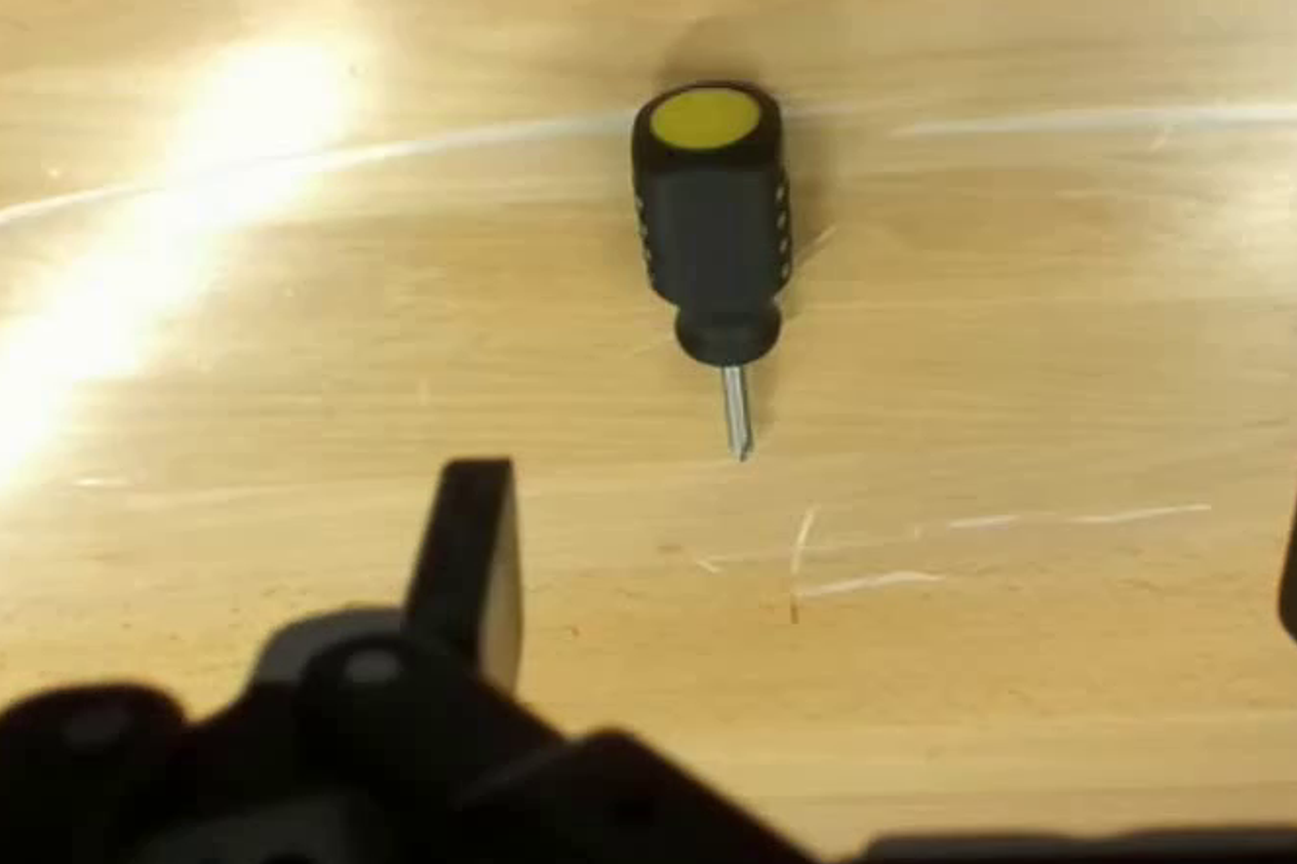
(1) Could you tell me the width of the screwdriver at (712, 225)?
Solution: 2.9cm
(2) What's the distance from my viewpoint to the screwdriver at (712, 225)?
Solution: 27.7cm
